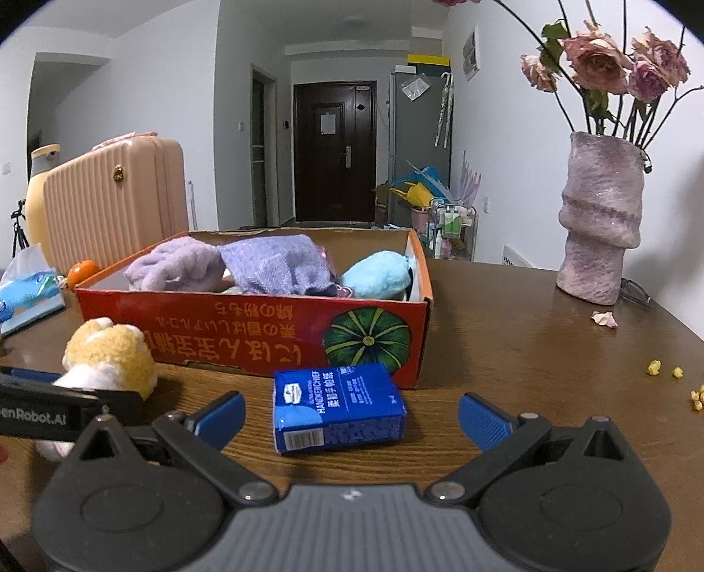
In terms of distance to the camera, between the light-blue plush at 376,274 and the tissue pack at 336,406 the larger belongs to the light-blue plush.
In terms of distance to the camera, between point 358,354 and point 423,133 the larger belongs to point 423,133.
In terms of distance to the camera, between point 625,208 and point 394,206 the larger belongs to point 394,206.
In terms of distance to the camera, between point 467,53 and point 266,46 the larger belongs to point 266,46.
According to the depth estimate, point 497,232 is 1.5 meters from the camera.
